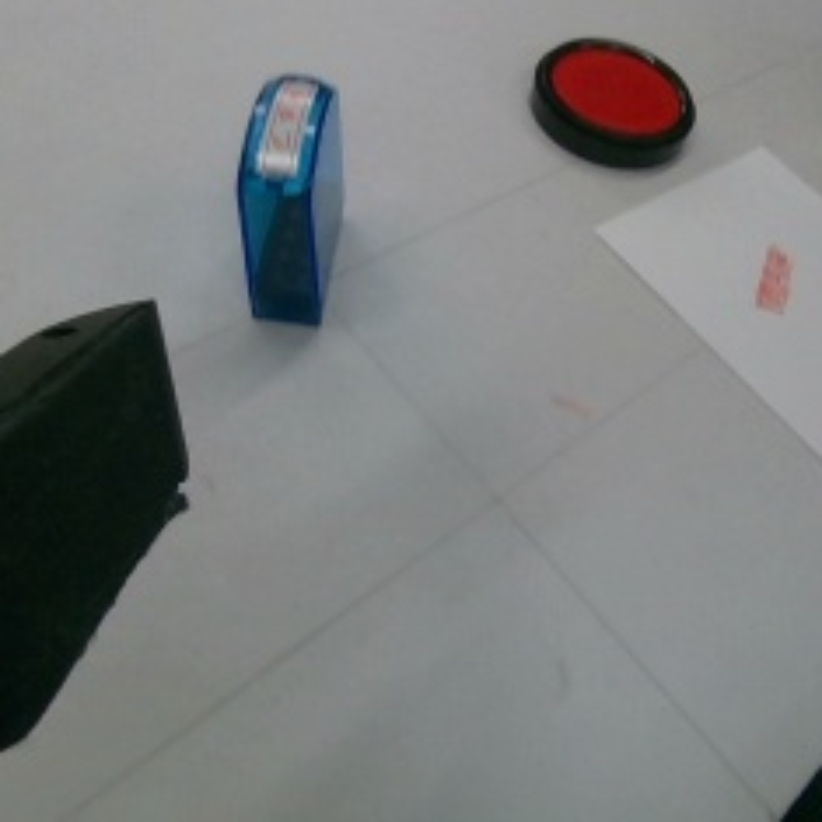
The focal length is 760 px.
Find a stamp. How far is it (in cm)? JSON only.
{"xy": [288, 197], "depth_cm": 19.3}
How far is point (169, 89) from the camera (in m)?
0.278
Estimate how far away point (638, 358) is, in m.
0.252
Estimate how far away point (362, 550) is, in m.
0.197
